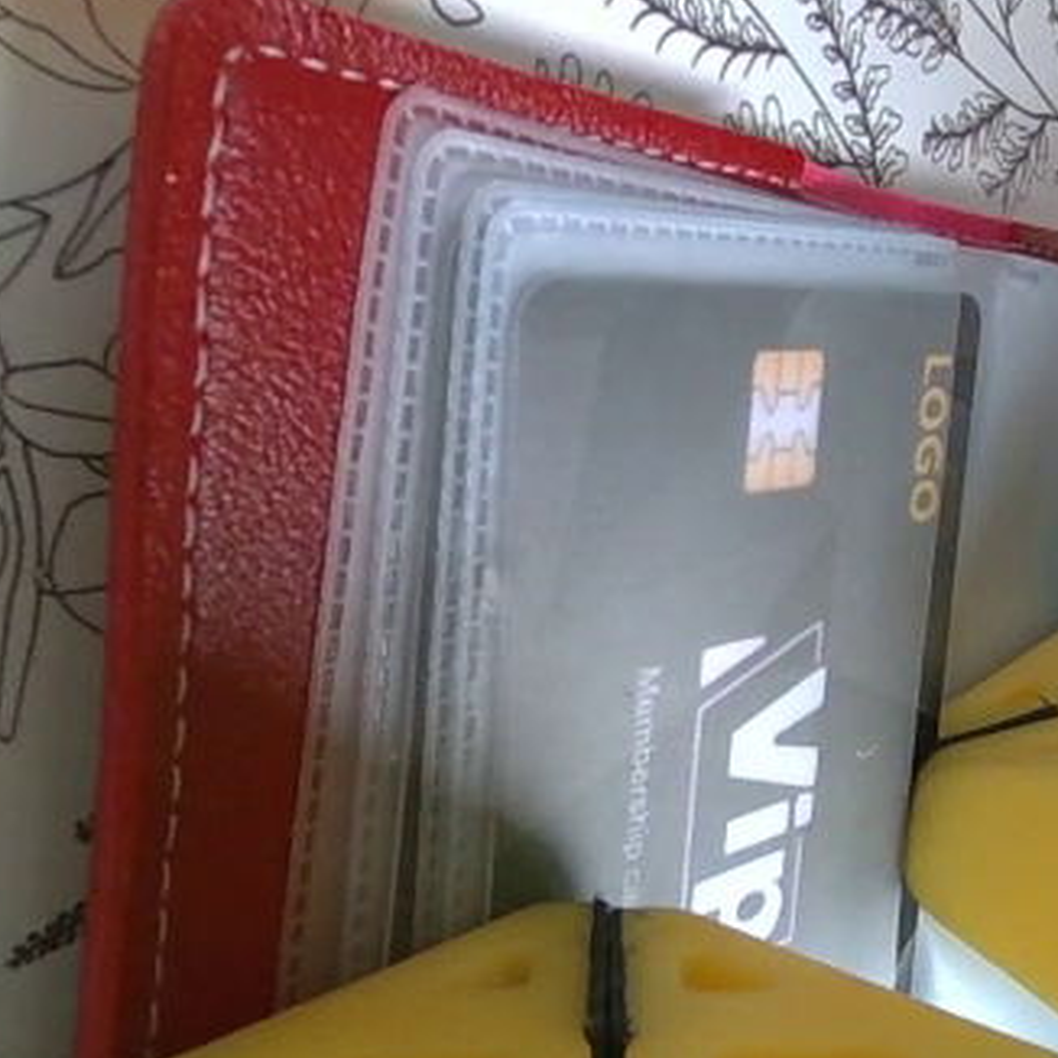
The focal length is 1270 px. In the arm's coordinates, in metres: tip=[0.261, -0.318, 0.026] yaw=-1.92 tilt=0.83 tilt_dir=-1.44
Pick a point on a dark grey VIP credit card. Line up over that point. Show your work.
Dark grey VIP credit card: pixel (735, 459)
Spot straight below the gripper: (507, 918)
Offset right in the image ≈ 0.012 m
Offset up in the image ≈ 0.036 m
Image right, in the arm's axes = (cos(yaw), sin(yaw)) = (cos(-1.92), sin(-1.92)) = (-0.342, -0.940)
Image up, in the arm's axes = (-sin(yaw), cos(yaw)) = (0.940, -0.342)
Move = offset right × image right + offset up × image up = 0.012 × (-0.342, -0.940) + 0.036 × (0.940, -0.342) = (0.030, -0.024) m
Target = tip + move = (0.261, -0.318) + (0.030, -0.024) = (0.291, -0.342) m
Length of the move = √(0.030² + (-0.024)²) = 0.038 m
Already lined up (within 0.02 m)? 0.038 ≥ 0.02, so no
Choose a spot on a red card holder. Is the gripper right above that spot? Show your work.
Red card holder: pixel (264, 92)
Spot straight below the gripper: (507, 918)
Offset right in the image ≈ -0.027 m
Offset up in the image ≈ 0.058 m
Image right, in the arm's axes = (cos(yaw), sin(yaw)) = (cos(-1.92), sin(-1.92)) = (-0.342, -0.940)
Image up, in the arm's axes = (-sin(yaw), cos(yaw)) = (0.940, -0.342)
Move = offset right × image right + offset up × image up = -0.027 × (-0.342, -0.940) + 0.058 × (0.940, -0.342) = (0.064, 0.006) m
Target = tip + move = (0.261, -0.318) + (0.064, 0.006) = (0.325, -0.312) m
Length of the move = √(0.064² + 0.006²) = 0.064 m
Lined up (within 0.02 m)? 0.064 ≥ 0.02, so no
